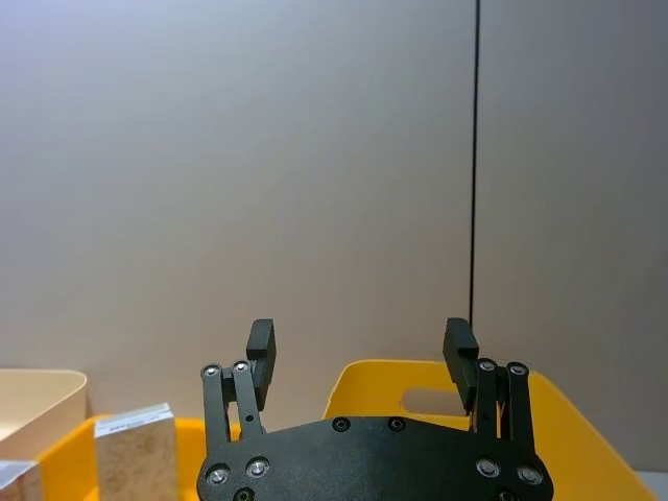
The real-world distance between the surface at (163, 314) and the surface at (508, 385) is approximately 0.436 meters.
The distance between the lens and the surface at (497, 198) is 0.432 meters.
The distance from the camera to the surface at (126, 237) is 0.481 meters.
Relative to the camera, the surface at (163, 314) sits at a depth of 0.487 meters.
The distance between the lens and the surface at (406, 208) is 0.443 meters.
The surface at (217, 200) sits 0.465 meters from the camera.
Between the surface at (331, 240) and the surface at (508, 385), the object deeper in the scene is the surface at (331, 240).
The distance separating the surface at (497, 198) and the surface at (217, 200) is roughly 0.306 meters.
